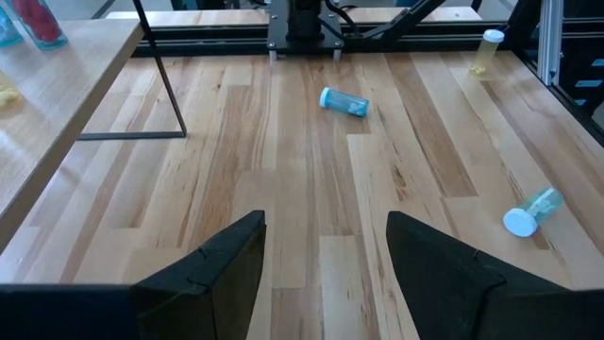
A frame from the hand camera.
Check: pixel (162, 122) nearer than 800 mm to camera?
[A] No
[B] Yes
B
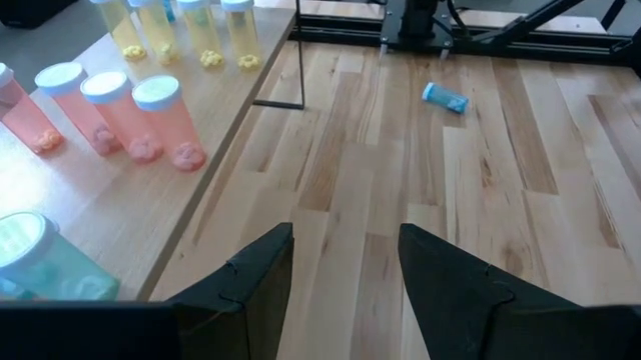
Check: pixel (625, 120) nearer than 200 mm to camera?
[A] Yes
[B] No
B
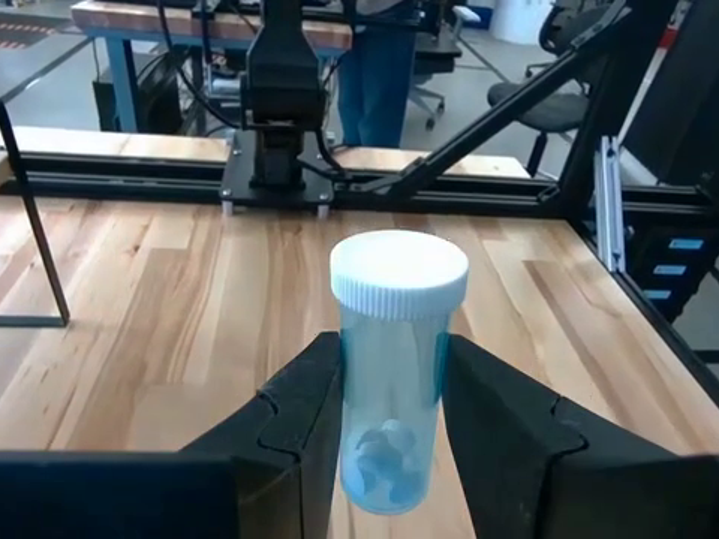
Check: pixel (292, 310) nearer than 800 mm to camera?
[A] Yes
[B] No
A
